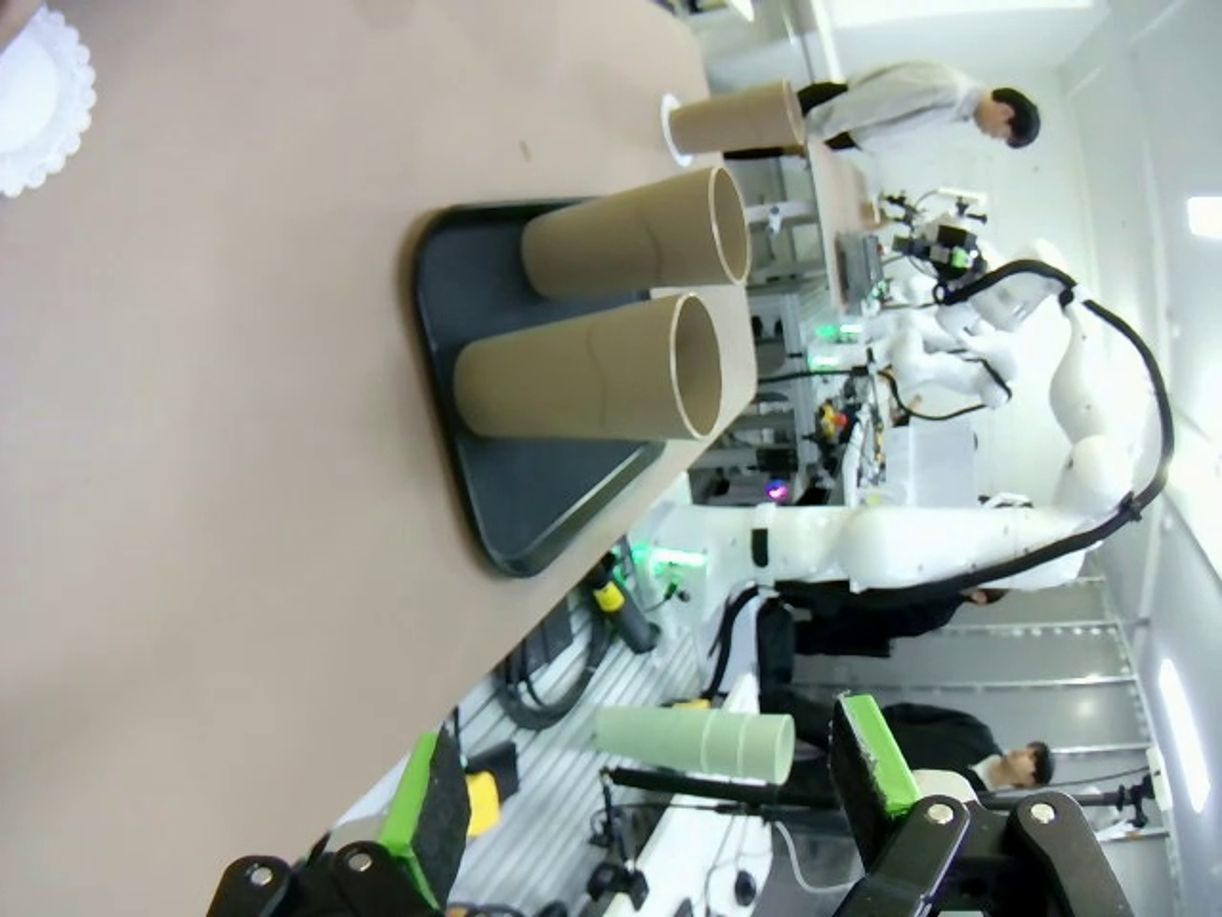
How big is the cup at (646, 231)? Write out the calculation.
Actual size ≈ 16.9 cm
Edges: (522, 242), (745, 223)
Apparent size = √((745 - 522)² + (242 - 223)²) = 224 px
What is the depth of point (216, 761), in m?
0.272
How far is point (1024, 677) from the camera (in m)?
3.458
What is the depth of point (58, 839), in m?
0.191
